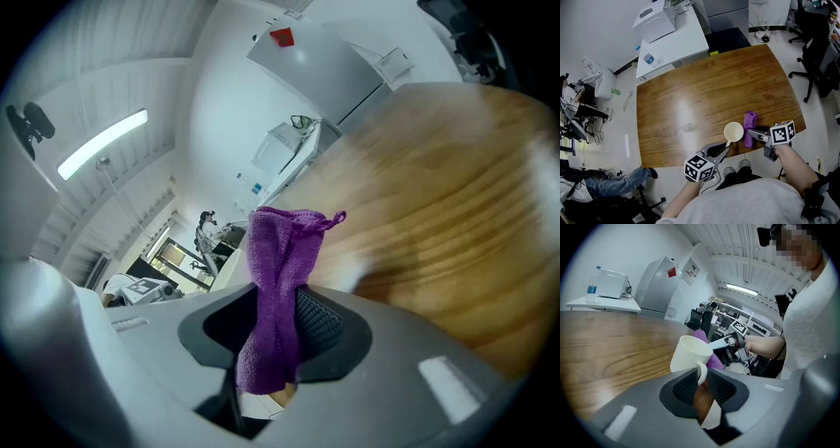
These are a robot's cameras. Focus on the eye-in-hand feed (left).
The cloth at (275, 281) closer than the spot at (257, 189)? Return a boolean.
True
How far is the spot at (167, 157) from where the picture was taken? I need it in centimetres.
231.3 centimetres.
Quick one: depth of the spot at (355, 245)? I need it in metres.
0.138 metres.
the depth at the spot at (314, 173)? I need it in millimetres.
401 millimetres.
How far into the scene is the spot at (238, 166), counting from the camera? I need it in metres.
2.146 metres.
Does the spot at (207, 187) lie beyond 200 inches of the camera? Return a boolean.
False
